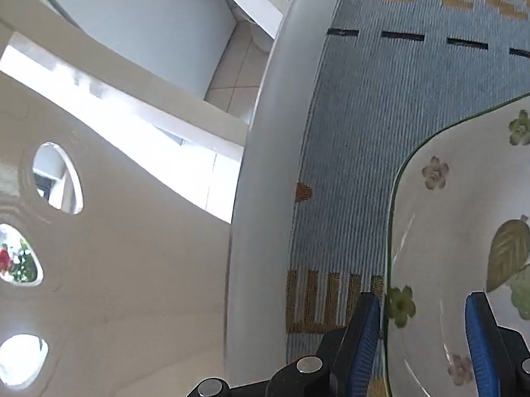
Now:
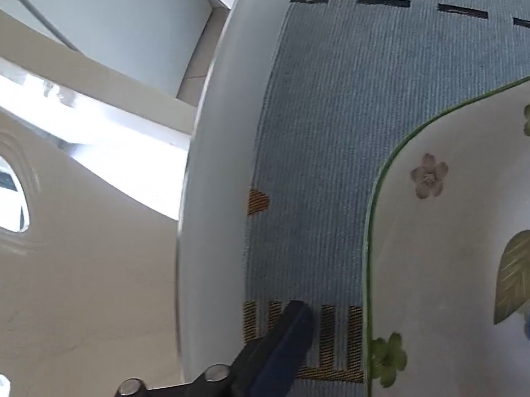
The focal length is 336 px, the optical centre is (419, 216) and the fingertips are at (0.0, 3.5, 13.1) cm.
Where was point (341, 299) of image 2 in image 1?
[366, 269]
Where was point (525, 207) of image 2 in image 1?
[512, 201]
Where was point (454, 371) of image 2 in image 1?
[453, 329]
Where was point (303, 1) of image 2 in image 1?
[337, 34]
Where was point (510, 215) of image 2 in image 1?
[499, 206]
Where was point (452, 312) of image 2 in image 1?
[453, 280]
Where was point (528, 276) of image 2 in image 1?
[514, 255]
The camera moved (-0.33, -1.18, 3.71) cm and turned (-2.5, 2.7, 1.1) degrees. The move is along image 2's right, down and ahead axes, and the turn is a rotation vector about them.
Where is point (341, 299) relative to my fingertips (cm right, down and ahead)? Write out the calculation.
Match in image 1: (366, 269)
Lens distortion: small
Without the rotation = (366, 269) rotated by (2.5, -2.7, -1.1) degrees = (351, 256)
Parallax in y = 256 - 299 = -43 px
Pixels from centre = 256 - 216 = 40 px
Depth = (focal length * move down - pixels from centre * move ahead) / parallax = (336 * (-1.18) - 40 * 3.71) / (-43) = (-396.48 - 148.4) / (-43) = -544.88 / (-43) = 12.7 cm
Right of the camera: about -3.1 cm
Down from the camera: about 3.3 cm
Offset = (right, down, depth) - fingertips = (-3.1, 3.3, 12.7) - (0.0, 3.5, 13.1) = (-3.1, -0.2, -0.4) cm
If I closed now, would that point be between the fingertips? maybe
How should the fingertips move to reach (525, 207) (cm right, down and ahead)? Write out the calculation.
Match in image 1: (512, 201)
Lens distortion: small
Without the rotation = (512, 201) rotated by (2.5, -2.7, -1.1) degrees = (495, 185)
Parallax in x = 495 - 525 = -30 px
Pixels from centre = 495 - 419 = 76 px
Depth = (focal length * move right - pixels from centre * move ahead) / parallax = (336 * (-0.33) - 76 * 3.71) / (-30) = (-110.88 - 281.96) / (-30) = -392.84 / (-30) = 13.1 cm
Right of the camera: about 4.3 cm
Down from the camera: about -0.4 cm
Offset = (right, down, depth) - fingertips = (4.3, -0.4, 13.1) - (0.0, 3.5, 13.1) = (4.3, -3.9, 0.0) cm
If I closed now, would that point be between the fingertips? no
